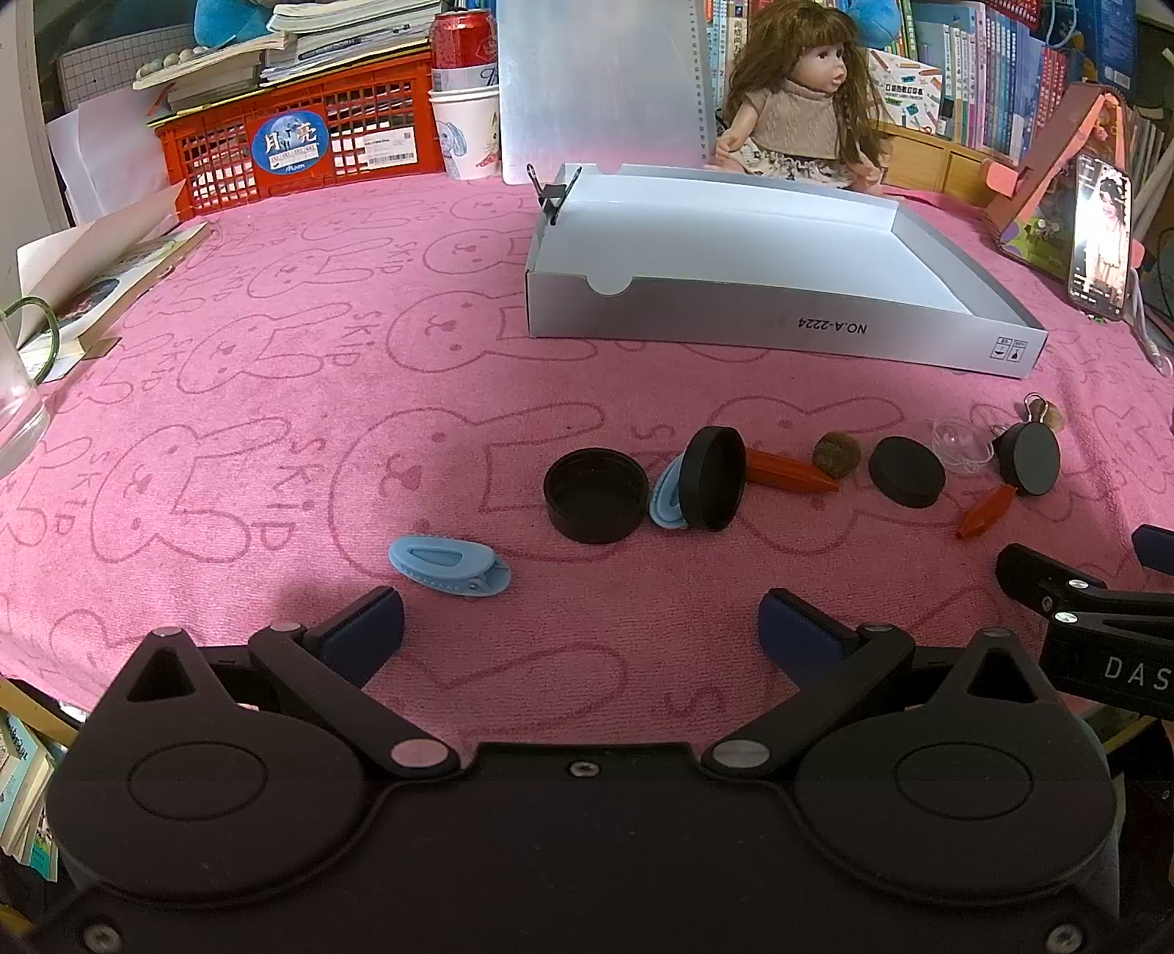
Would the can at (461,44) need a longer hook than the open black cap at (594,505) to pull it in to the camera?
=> yes
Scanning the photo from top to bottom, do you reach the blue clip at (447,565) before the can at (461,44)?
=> no
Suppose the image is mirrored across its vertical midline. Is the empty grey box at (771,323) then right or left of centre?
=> left
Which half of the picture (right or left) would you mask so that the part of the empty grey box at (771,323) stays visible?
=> left
